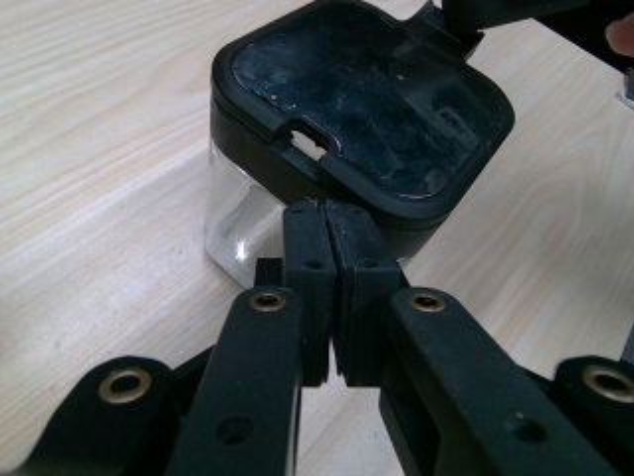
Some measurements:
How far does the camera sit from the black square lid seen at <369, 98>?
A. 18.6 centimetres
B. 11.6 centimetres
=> B
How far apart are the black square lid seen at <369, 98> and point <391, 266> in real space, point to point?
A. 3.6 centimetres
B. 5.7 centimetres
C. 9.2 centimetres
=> B
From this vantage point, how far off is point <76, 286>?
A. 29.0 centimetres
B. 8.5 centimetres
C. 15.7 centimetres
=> C
